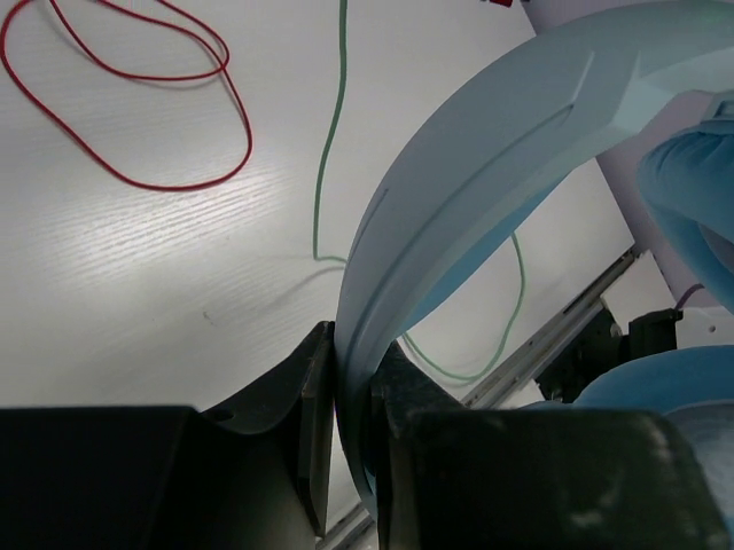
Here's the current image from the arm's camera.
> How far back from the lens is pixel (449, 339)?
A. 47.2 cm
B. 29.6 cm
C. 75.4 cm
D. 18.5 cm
A.
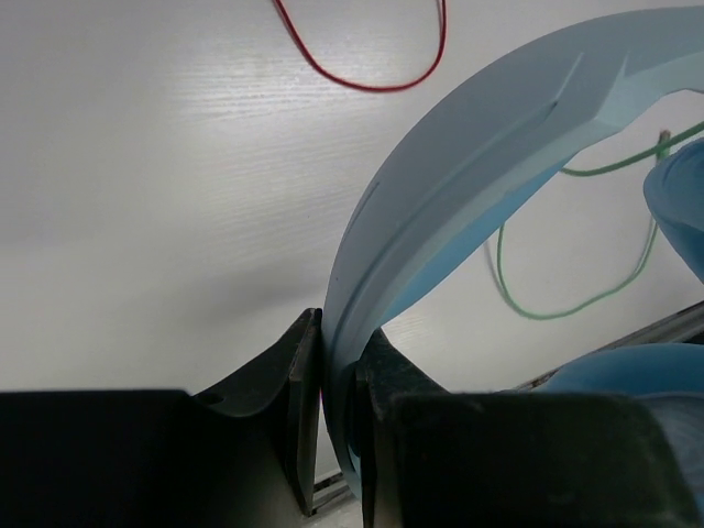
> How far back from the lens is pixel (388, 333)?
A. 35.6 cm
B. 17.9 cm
A.
